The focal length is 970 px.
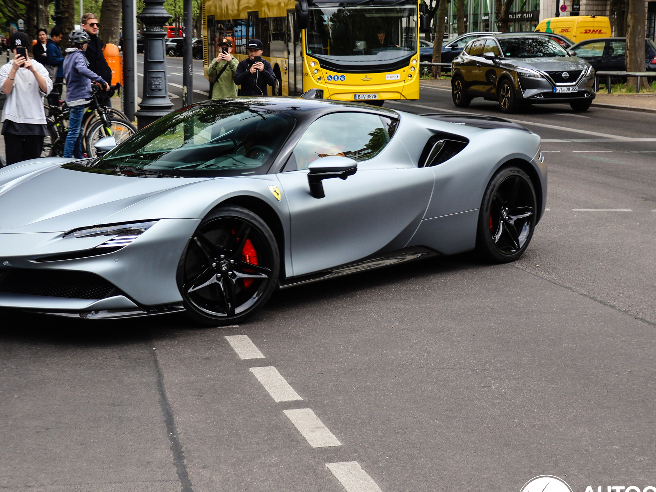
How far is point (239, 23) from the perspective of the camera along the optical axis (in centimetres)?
2486

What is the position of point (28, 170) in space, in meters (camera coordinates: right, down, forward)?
(-1.92, -0.48, 6.11)

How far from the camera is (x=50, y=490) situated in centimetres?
327

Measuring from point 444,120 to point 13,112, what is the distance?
4.43 m

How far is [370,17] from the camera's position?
65.2 ft

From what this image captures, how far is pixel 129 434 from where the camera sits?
12.4 ft

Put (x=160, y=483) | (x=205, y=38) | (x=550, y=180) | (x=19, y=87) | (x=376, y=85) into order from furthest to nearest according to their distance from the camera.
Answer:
1. (x=205, y=38)
2. (x=376, y=85)
3. (x=550, y=180)
4. (x=19, y=87)
5. (x=160, y=483)

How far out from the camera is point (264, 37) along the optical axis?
22302 mm

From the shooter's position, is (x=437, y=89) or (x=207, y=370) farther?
(x=437, y=89)

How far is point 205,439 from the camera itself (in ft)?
12.4

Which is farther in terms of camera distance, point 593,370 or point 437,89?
point 437,89

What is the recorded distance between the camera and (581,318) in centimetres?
571

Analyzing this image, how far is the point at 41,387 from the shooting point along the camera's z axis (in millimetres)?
4303

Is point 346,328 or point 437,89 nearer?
point 346,328

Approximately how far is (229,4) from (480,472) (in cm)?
2379

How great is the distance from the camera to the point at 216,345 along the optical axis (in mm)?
5015

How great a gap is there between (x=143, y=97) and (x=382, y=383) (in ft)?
28.6

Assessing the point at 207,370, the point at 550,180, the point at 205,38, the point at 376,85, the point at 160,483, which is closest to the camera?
the point at 160,483

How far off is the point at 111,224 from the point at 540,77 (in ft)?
56.7

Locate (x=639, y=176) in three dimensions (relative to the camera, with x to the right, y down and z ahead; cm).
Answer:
(384, -86, 1212)

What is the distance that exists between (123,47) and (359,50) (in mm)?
6850

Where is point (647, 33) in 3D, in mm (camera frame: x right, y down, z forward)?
(17536, -11694, 53857)

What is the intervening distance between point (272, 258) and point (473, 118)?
2732 mm
